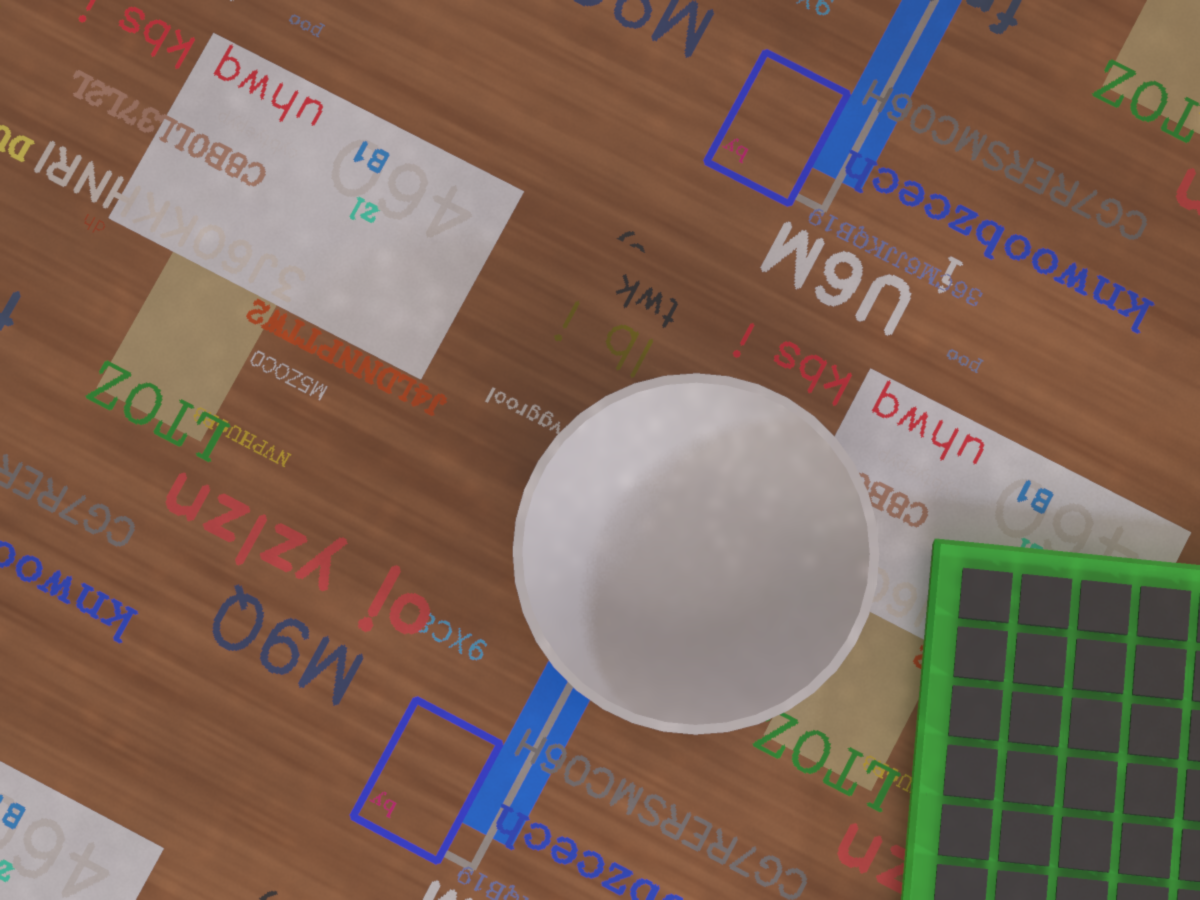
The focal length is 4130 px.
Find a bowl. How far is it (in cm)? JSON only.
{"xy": [696, 553], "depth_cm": 133.3}
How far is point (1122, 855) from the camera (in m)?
1.301
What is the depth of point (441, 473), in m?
1.342
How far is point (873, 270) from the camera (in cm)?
135.6
